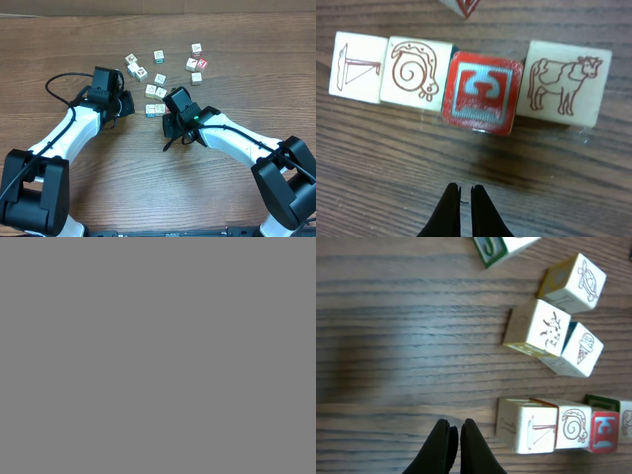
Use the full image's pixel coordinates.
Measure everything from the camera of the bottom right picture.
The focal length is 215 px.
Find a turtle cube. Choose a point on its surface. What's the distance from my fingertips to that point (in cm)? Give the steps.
Where the fingertips would meet: pixel (448, 431), depth ≈ 9.5 cm
Turtle cube: pixel (575, 280), depth ≈ 14.8 cm
Forward = object depth - fingertip depth = 14.8 - 9.5 = 5.3 cm
Right of the fingertips ≈ 8.8 cm
Down from the fingertips ≈ -8.7 cm
Total distance = sqrt(forward^2 + right^2 + down^2) = sqrt(5.3^2 + 8.8^2 + (-8.7)^2) = 13.5 cm
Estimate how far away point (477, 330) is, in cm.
15.7
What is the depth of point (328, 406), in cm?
12.7
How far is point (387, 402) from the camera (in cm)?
13.8
